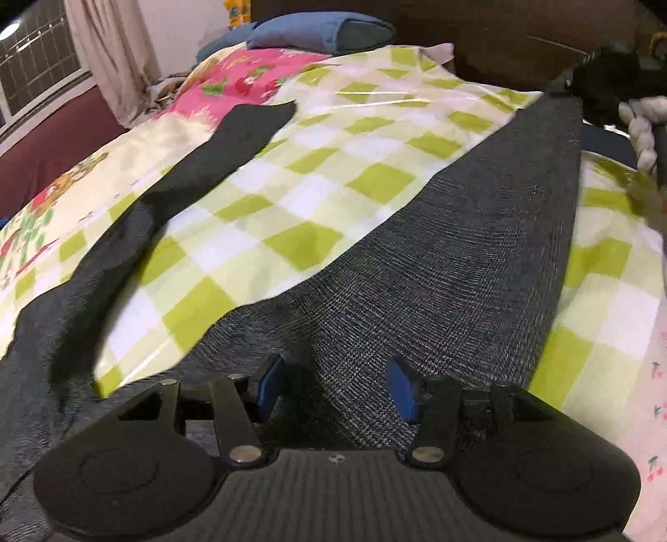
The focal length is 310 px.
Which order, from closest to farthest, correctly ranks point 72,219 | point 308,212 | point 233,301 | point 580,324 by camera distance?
point 580,324, point 233,301, point 308,212, point 72,219

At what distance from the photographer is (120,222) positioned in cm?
32.7

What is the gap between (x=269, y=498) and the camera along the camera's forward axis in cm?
4.8

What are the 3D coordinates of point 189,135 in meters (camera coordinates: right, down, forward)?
(-0.307, -0.325, 0.552)

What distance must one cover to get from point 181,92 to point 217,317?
3.512ft

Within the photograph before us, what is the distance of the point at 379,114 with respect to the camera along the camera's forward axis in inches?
16.87

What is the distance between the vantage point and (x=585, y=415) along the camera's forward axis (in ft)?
0.362

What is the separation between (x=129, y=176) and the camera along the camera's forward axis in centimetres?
48.8

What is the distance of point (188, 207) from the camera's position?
0.373 m

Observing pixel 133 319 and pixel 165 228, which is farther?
pixel 165 228

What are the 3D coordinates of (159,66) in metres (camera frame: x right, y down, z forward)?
(-1.188, -1.522, 1.467)

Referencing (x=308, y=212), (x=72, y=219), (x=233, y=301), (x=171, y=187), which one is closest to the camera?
(x=233, y=301)

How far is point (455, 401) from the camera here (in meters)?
0.085

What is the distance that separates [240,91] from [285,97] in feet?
0.482

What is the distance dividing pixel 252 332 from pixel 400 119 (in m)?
0.384

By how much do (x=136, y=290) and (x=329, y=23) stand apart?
0.632 metres

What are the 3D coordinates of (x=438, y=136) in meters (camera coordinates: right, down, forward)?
(0.137, -0.202, 0.360)

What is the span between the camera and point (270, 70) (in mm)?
562

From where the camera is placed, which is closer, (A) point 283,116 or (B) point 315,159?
(B) point 315,159

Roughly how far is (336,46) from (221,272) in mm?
560

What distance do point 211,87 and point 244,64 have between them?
0.108m

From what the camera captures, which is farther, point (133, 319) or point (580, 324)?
point (133, 319)

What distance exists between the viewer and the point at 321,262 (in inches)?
10.19
